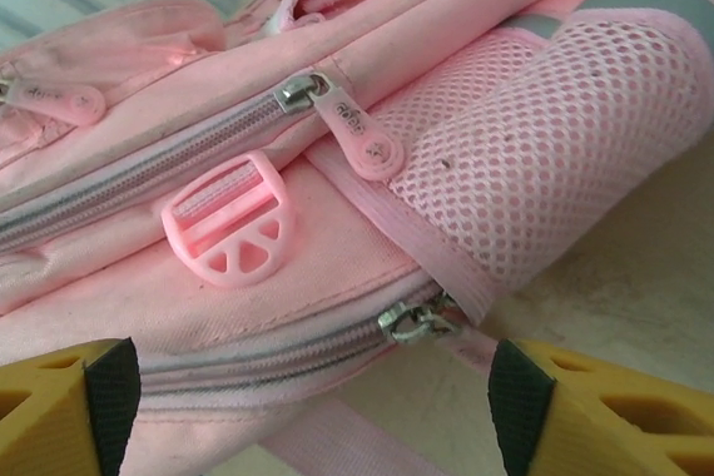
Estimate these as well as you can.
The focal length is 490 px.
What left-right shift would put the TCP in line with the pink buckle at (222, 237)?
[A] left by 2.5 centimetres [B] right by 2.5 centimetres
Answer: A
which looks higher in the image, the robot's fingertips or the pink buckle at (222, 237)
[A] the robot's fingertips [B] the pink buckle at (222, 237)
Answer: B
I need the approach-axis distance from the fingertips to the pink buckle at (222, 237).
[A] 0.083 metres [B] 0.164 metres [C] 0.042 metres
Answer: C
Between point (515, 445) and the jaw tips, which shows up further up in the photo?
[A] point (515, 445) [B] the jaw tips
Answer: B
